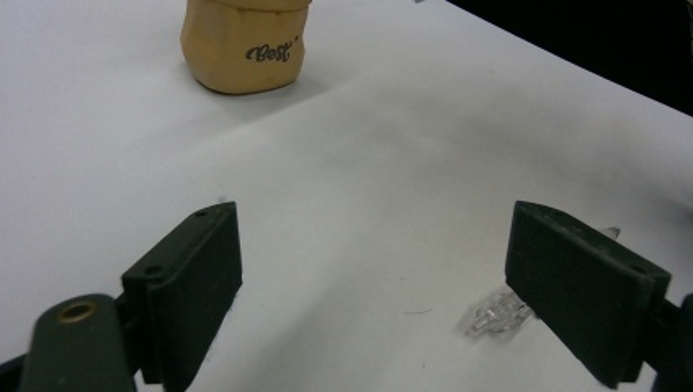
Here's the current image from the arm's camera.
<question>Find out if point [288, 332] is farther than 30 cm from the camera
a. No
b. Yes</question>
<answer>a</answer>
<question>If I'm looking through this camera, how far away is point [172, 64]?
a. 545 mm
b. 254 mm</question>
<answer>b</answer>
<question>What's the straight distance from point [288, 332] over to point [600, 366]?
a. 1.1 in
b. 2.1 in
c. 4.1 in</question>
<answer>c</answer>
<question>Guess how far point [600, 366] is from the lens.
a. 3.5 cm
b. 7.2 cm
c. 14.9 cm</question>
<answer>b</answer>
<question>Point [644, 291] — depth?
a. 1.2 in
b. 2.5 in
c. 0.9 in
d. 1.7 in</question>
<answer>b</answer>
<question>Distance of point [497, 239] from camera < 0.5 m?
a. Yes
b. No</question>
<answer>a</answer>
